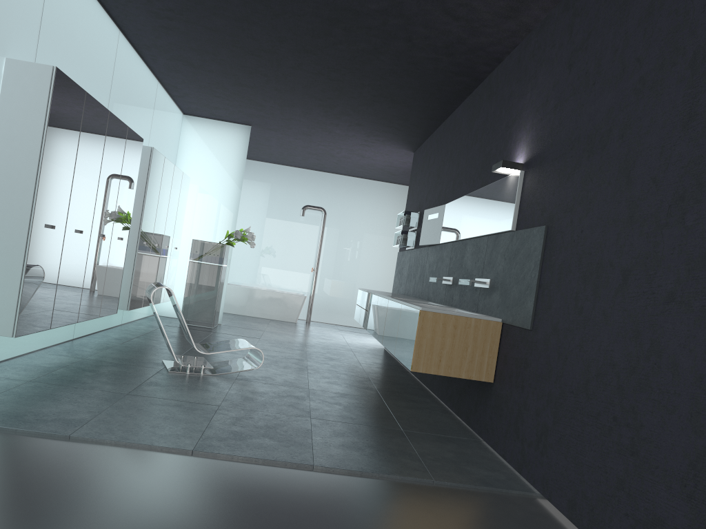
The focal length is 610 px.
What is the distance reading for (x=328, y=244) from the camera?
15.4m

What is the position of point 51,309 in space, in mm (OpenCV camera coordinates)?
(-2745, 290, 5564)

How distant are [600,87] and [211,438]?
3563 millimetres

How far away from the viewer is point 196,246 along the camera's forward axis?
10612 millimetres

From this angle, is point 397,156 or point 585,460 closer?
point 585,460

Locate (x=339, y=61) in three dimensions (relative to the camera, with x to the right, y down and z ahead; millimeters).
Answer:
(-161, -2595, 7330)

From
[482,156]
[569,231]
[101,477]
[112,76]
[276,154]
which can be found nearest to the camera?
[101,477]

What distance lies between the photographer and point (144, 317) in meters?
10.7

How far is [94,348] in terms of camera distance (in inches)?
274

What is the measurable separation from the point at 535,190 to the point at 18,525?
13.7 feet

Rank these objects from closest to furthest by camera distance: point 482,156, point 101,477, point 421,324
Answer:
point 101,477 < point 421,324 < point 482,156

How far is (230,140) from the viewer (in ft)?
37.5

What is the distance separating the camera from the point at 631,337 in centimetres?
327

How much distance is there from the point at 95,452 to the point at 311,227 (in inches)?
471

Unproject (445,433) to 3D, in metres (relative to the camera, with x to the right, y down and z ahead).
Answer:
(0.82, 1.38, 5.43)

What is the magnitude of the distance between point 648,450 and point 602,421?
46cm

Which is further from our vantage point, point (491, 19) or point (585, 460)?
point (491, 19)

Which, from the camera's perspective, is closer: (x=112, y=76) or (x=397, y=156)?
(x=112, y=76)

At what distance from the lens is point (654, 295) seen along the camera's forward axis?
3.12m

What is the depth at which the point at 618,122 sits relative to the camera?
3.78 m

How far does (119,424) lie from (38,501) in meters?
1.35

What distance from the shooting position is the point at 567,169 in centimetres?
445

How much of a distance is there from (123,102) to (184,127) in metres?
3.51
